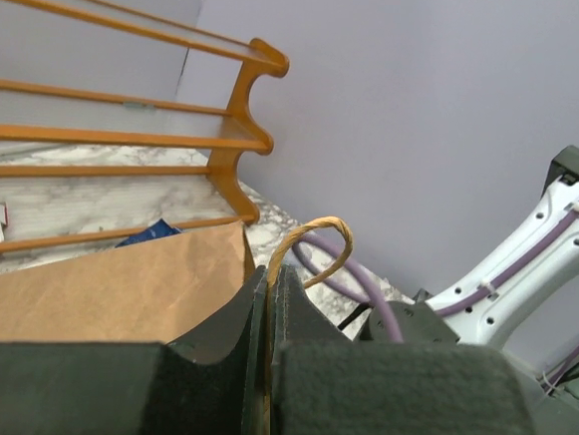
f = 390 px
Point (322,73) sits 80.6 cm from the camera.
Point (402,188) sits 80.1 cm from the camera.
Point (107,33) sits 72.1 cm from the camera.
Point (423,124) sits 75.1 cm from the camera.
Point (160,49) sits 85.1 cm from the camera.
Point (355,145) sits 81.8 cm from the camera.
